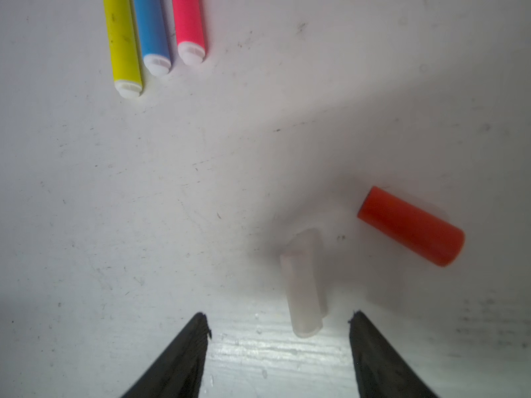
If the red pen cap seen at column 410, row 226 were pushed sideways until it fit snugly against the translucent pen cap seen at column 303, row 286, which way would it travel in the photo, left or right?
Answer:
left
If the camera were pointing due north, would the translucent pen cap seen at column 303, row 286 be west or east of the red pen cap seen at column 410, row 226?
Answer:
west
